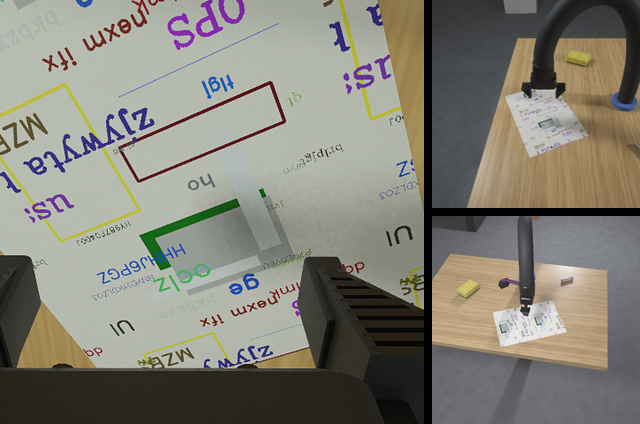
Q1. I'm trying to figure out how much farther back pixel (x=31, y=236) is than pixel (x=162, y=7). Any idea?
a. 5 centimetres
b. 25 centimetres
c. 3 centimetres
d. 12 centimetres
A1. a

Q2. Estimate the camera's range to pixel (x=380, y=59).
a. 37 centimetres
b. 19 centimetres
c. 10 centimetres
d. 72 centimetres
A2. b

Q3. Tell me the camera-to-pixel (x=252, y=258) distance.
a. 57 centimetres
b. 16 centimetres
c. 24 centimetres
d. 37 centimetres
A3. c

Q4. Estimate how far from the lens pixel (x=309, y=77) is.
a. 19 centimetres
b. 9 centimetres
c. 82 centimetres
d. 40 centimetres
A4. a

